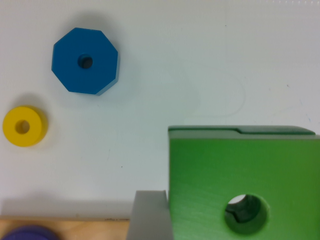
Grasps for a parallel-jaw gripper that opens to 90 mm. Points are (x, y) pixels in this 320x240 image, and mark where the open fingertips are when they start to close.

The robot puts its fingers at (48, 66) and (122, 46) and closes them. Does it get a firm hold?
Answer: Yes

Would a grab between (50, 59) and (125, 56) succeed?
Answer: Yes

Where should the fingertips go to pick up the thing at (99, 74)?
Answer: [[63, 94], [113, 34]]

